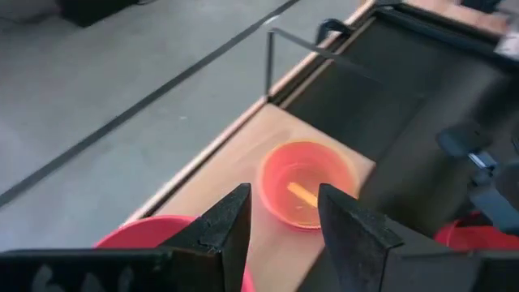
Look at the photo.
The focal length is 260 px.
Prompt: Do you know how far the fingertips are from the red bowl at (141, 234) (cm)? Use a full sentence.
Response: From the end effector fingertips to the red bowl at (141, 234) it is 16.9 cm.

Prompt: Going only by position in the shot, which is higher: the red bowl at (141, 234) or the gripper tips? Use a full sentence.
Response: In the shot, the gripper tips appear higher than the red bowl at (141, 234).

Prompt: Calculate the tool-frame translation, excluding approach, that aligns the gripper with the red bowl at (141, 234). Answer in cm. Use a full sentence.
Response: To center the red bowl at (141, 234) on the tool axis, the gripper moves 11.3 cm to the left and 9.0 cm down.

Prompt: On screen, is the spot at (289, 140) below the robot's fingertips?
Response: No.

